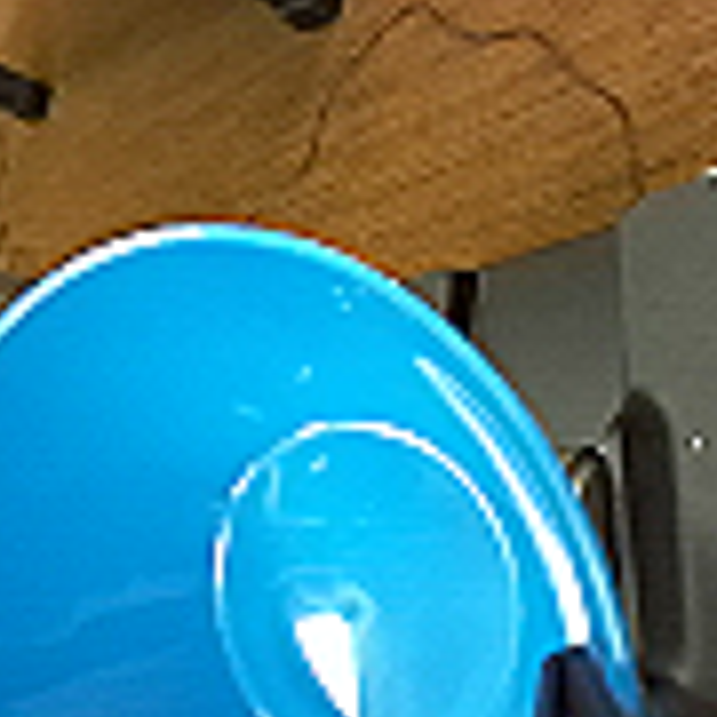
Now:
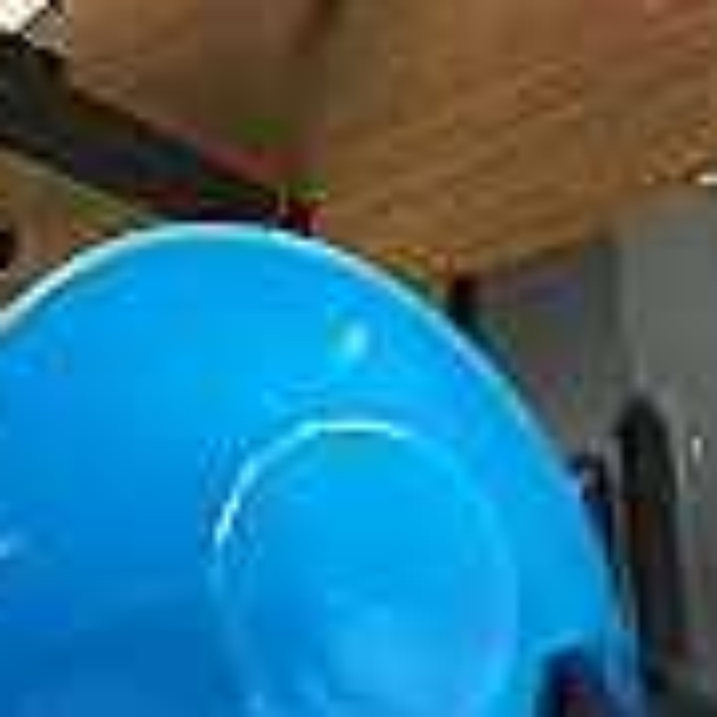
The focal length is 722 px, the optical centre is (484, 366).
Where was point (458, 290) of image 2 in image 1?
[457, 288]
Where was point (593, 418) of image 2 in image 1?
[593, 412]
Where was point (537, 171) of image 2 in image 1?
[536, 168]
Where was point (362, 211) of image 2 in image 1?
[357, 207]
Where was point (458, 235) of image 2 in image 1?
[458, 230]
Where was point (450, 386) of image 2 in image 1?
moved
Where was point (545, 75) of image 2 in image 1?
[545, 71]
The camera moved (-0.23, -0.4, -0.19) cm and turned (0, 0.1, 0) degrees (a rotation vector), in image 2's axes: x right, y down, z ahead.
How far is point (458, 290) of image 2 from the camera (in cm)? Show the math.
In image 1: (457, 288)
Lens distortion: small
Without the rotation = (457, 288) rotated by (0, -0.1, 0) degrees = (456, 288)
Parallax in x = 456 − 458 = -2 px, too small to triangulate
Depth ≈ 79.4 cm
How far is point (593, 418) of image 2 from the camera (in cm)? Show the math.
In image 1: (593, 412)
Lens distortion: small
Without the rotation = (593, 412) rotated by (0, -0.1, 0) degrees = (592, 412)
Parallax in y = 412 − 418 = -6 px, too small to triangulate
Depth ≈ 61.9 cm
